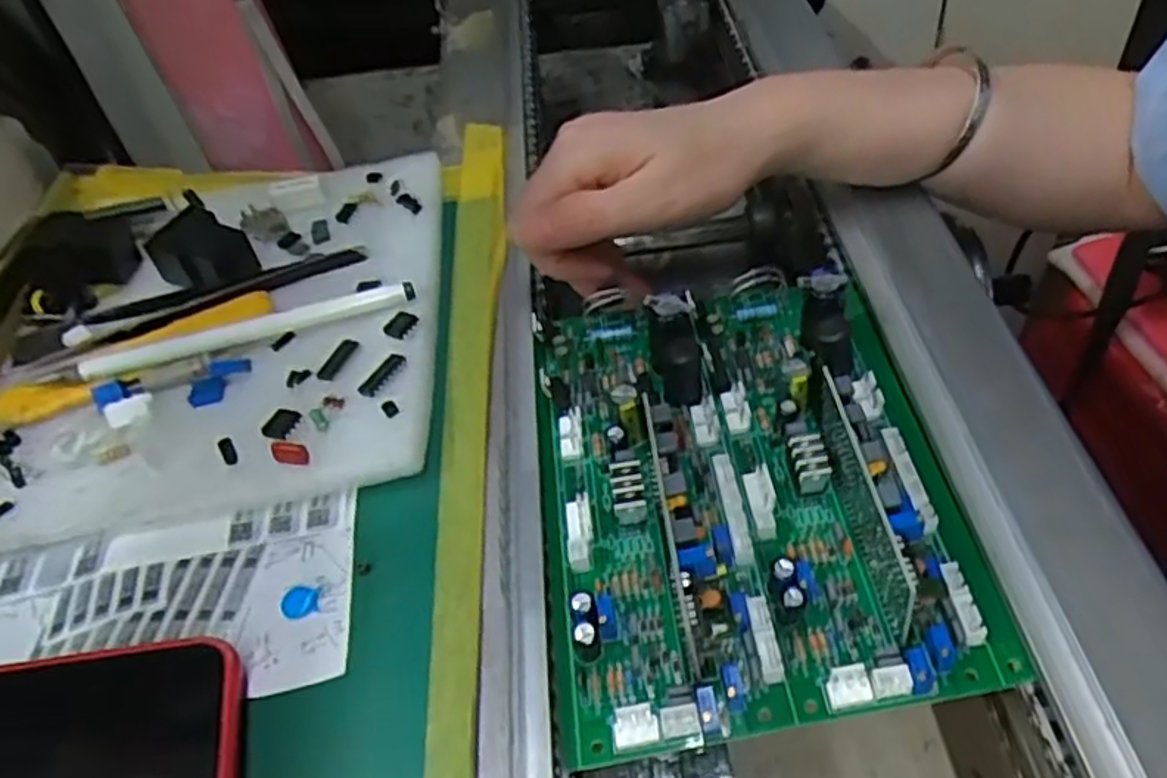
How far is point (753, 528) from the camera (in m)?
0.259
